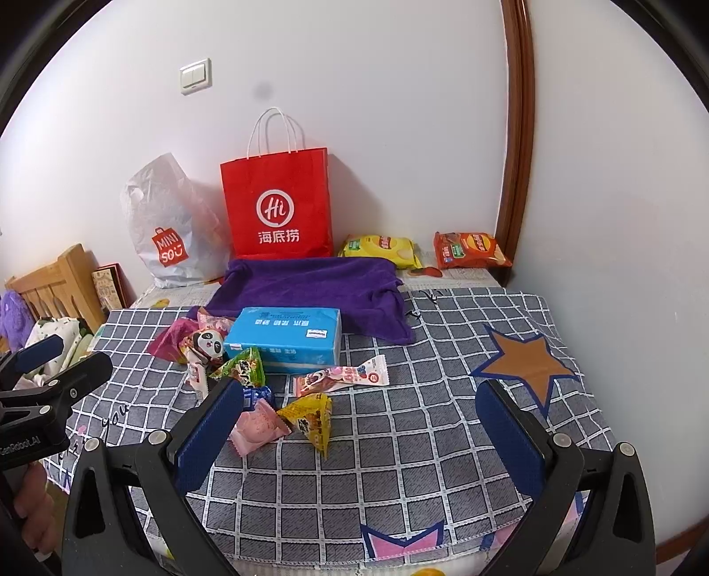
Q1. In this picture, how far from the camera is point (374, 278)?
A1. 54.3 cm.

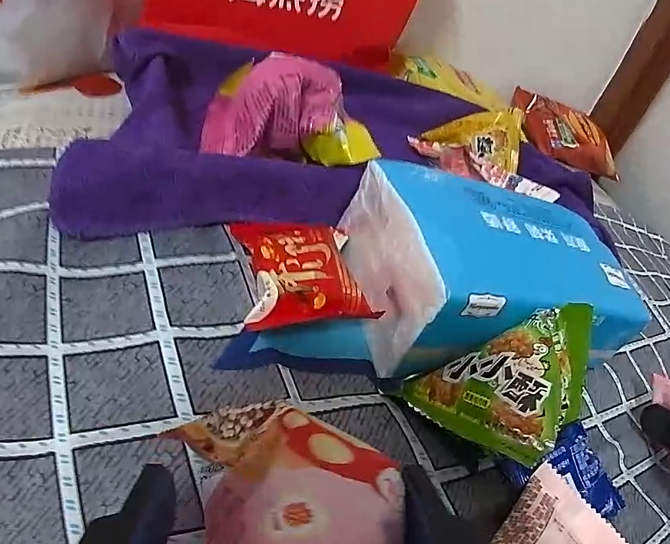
Q2. In this picture, how far from the camera is point (395, 197)?
A2. 19.5 cm.

